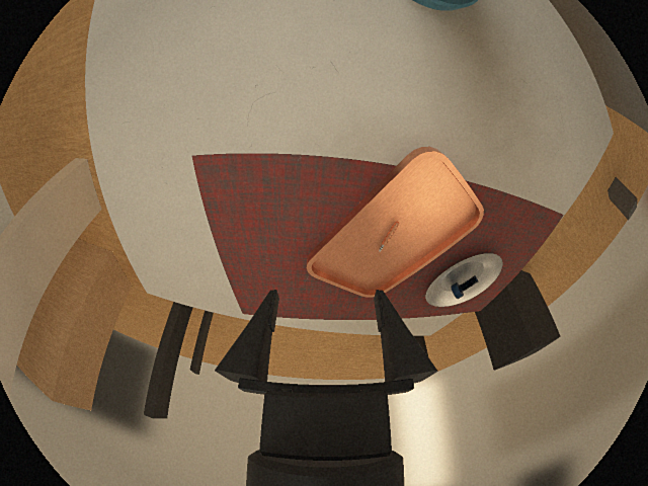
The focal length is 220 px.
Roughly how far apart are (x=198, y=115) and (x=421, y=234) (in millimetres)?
299

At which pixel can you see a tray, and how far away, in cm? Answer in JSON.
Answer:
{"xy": [417, 234], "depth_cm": 27.5}

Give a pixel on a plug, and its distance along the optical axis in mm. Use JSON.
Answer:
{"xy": [389, 235], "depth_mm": 268}

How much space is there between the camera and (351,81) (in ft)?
0.50

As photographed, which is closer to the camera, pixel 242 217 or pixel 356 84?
pixel 356 84

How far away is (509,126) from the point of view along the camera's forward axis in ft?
0.53

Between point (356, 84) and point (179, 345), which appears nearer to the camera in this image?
point (356, 84)

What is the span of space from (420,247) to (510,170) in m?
0.17

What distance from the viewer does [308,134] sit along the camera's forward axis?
0.616 feet

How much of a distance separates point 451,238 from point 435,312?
0.27 metres

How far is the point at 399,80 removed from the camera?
14.8cm

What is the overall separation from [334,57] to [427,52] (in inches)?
3.32

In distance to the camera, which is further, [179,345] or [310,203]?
[179,345]

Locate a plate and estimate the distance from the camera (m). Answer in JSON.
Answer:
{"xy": [463, 273], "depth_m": 0.345}

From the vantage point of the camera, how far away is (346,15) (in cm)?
10.7

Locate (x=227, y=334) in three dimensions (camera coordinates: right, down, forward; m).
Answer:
(-1.099, 1.041, 2.173)

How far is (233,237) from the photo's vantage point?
0.911 feet

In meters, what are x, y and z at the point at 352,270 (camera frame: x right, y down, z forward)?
(0.043, 0.042, 0.326)

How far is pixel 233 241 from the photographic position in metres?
0.28

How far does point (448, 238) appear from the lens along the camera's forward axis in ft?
0.92
